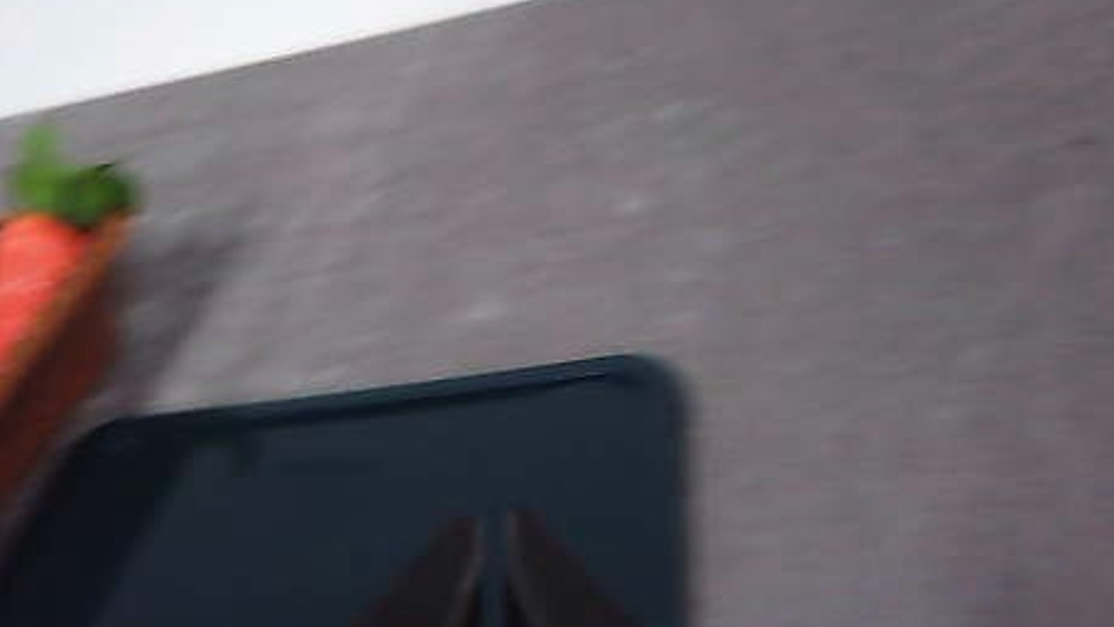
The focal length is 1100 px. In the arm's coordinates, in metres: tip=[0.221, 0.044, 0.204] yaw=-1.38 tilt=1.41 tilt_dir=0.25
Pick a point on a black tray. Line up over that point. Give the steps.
Black tray: pixel (199, 552)
Spot straight below the gripper: below the picture
Offset right in the picture ≈ -0.173 m
Offset up in the picture ≈ 0.209 m
Picture right, in the arm's axes = (cos(yaw), sin(yaw)) = (cos(-1.38), sin(-1.38)) = (0.190, -0.982)
Picture up, in the arm's axes = (-sin(yaw), cos(yaw)) = (0.982, 0.190)
Move = offset right * picture right + offset up * picture up = -0.173 * (0.190, -0.982) + 0.209 * (0.982, 0.190) = (0.172, 0.210) m
New position = tip + move = (0.221, 0.044) + (0.172, 0.210) = (0.393, 0.254) m
Length of the move = sqrt(0.172^2 + 0.210^2) = 0.271 m
Lined up before moving (within 0.02 m)? 0.271 >= 0.02, so no
